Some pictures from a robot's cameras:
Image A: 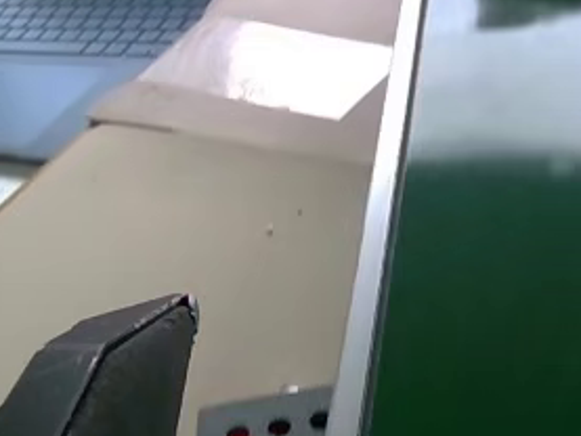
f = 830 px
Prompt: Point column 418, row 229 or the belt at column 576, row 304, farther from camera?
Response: point column 418, row 229

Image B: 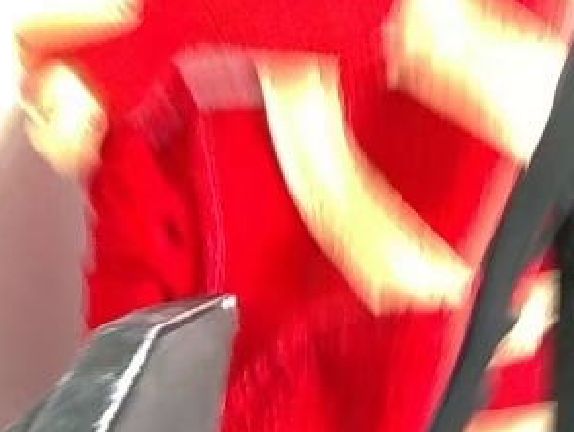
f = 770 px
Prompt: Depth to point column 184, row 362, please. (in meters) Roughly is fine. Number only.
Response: 0.08

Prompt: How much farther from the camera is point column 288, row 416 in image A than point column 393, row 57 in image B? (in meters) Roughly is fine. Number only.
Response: 0.05

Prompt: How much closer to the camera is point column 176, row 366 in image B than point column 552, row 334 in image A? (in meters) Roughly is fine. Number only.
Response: 0.06

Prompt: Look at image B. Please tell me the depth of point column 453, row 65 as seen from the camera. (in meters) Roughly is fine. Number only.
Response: 0.12

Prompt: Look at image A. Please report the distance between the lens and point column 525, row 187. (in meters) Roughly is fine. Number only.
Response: 0.17

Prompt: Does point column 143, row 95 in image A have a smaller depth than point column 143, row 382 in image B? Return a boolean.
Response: False

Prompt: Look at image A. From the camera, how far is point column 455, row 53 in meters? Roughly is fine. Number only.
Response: 0.22

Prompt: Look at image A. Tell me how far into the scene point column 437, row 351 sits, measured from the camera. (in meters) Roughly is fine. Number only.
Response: 0.14

